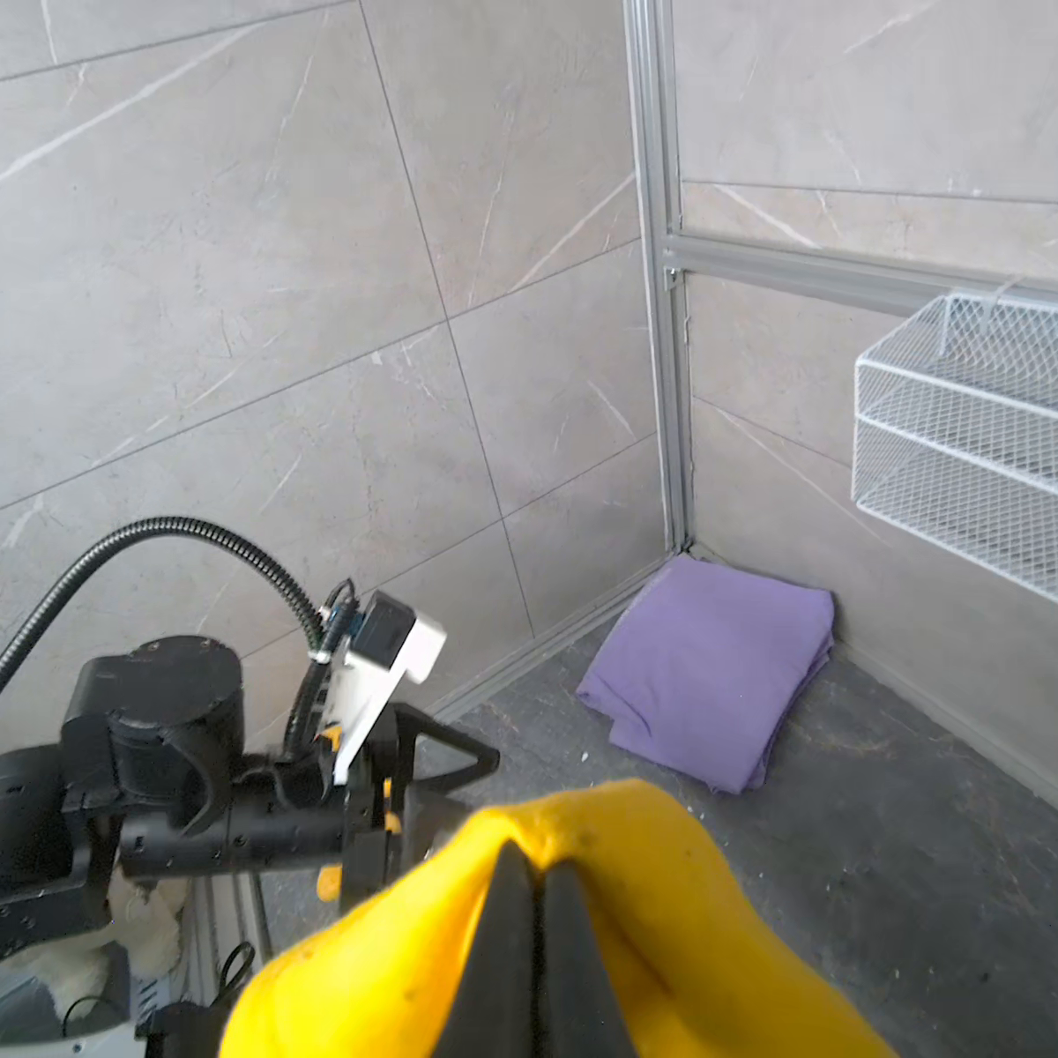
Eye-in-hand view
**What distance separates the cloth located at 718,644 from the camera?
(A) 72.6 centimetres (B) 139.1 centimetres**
A

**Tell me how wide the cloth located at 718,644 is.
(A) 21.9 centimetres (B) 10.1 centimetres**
A

